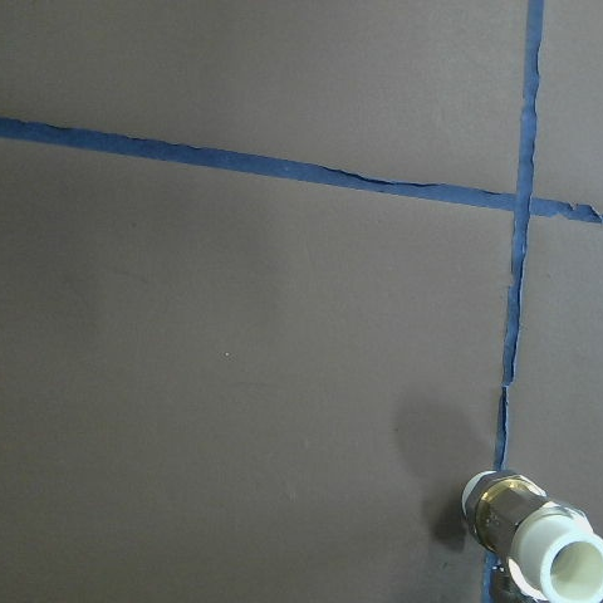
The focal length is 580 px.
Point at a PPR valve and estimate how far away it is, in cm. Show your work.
Location: (548, 547)
Edge pixels: (505, 566), (573, 508)
Size in the image = √((573 - 505)² + (566 - 508)²) = 89 px
Real size ≈ 3.9 cm
Distance = focal length · real size / size in the image = 580 · 3.9 / 89 = 25.4 cm
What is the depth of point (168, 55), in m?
0.30
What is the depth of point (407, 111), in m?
0.33
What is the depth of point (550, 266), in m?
0.34
